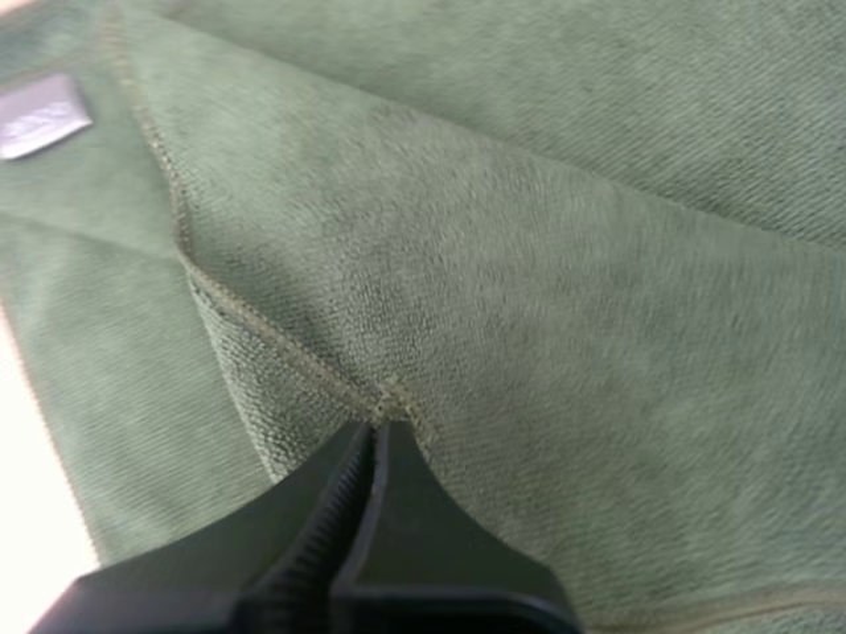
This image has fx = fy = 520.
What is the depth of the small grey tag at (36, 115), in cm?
20.5
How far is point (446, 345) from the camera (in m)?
0.189
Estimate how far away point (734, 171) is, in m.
0.177
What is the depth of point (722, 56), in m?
0.156
